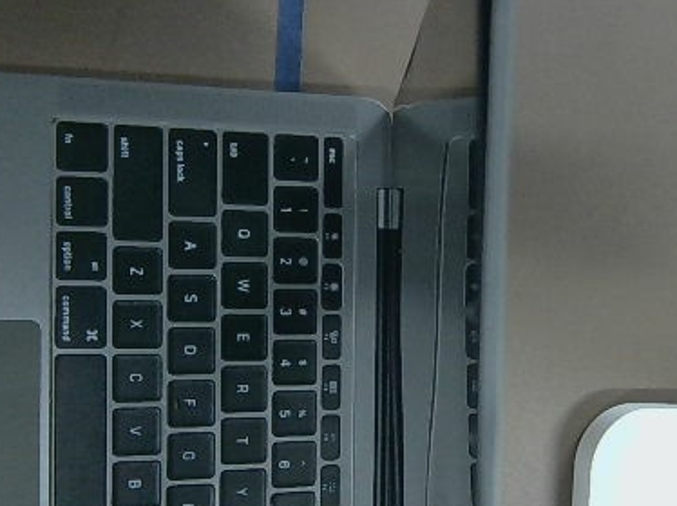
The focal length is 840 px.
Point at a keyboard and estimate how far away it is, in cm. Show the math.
Position in the image: (201, 429)
Endpoints: (53, 427), (349, 429)
Apparent size = √((349 - 53)² + (429 - 427)²) = 296 px
Real size ≈ 10.7 cm
Depth = focal length · real size / apparent size = 840 · 10.7 / 296 = 30.4 cm
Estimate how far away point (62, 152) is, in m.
0.294
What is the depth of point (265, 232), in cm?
31.6
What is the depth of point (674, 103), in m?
0.383
